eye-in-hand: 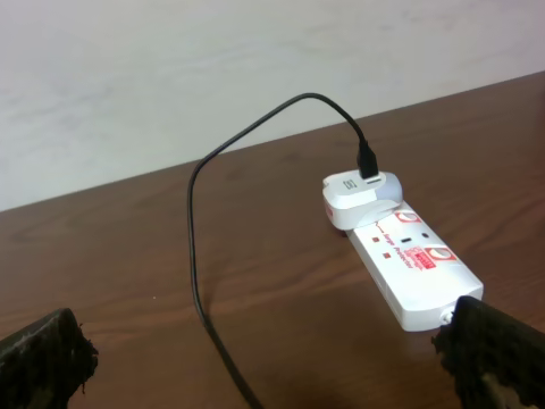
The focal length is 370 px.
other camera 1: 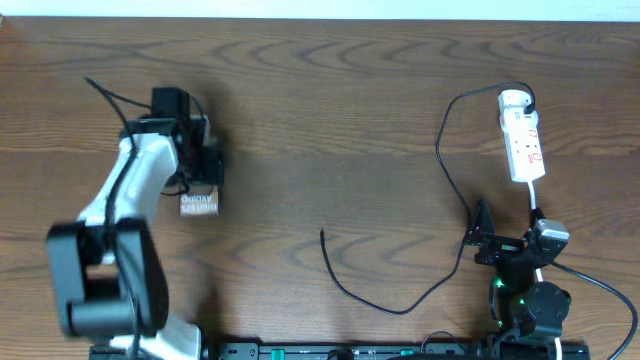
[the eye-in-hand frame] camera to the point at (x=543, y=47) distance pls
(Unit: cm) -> 60.7 centimeters
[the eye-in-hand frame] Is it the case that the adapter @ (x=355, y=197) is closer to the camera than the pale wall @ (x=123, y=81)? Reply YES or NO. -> YES
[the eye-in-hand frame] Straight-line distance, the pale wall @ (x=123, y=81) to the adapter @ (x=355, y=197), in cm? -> 40.0 centimeters
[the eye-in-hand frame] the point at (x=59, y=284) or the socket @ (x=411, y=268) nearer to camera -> The socket @ (x=411, y=268)
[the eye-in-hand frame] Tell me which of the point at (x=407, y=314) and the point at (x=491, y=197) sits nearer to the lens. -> The point at (x=407, y=314)
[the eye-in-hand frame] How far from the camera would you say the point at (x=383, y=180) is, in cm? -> 34.0 centimeters
